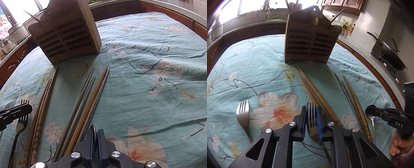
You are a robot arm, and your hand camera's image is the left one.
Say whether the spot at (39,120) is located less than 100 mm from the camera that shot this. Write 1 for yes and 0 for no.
0
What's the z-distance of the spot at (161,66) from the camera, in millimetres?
It's about 163 mm away.
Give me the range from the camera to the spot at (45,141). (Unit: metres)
Somewhere near 0.127 m.
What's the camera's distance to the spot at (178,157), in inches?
2.9 in or so.
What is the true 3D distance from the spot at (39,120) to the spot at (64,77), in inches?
About 4.0 in apart.
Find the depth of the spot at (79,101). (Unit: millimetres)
About 160 mm from the camera.
